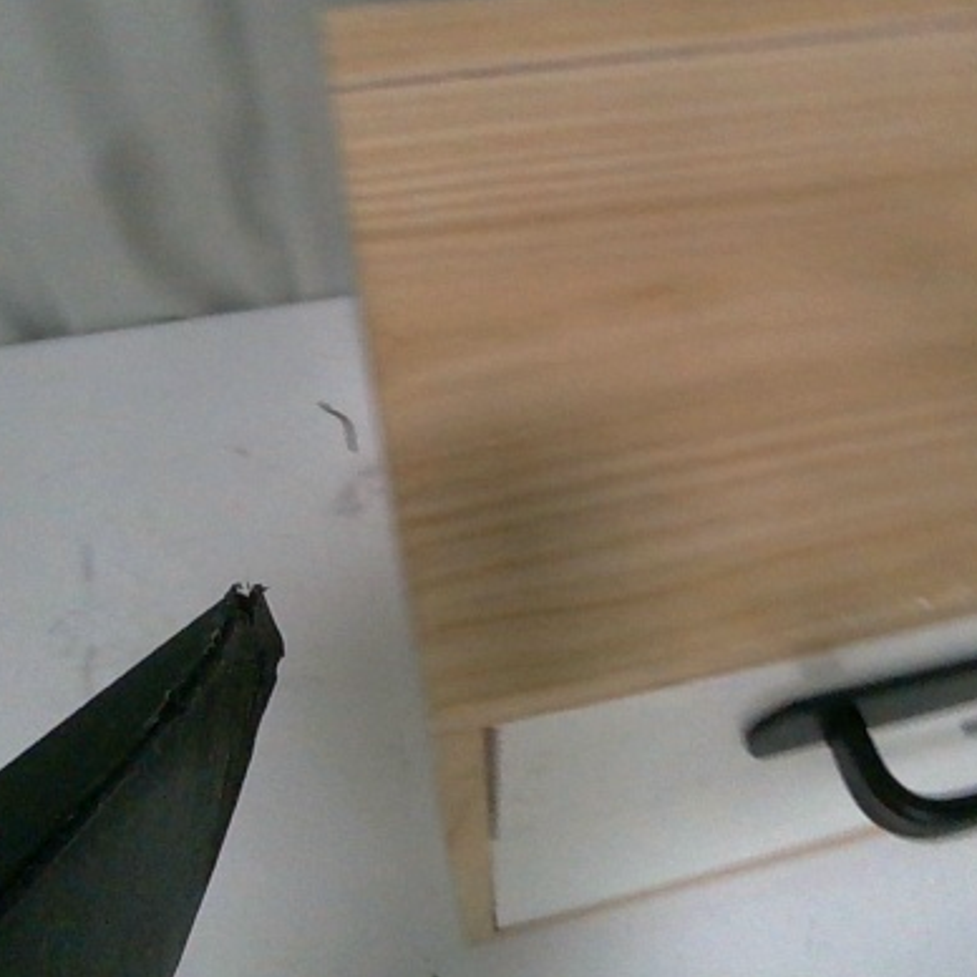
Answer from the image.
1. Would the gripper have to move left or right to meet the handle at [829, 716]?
That's right.
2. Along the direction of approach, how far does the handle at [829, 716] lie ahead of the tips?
Roughly 90 mm.
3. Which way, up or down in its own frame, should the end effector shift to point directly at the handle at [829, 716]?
You'd move down.
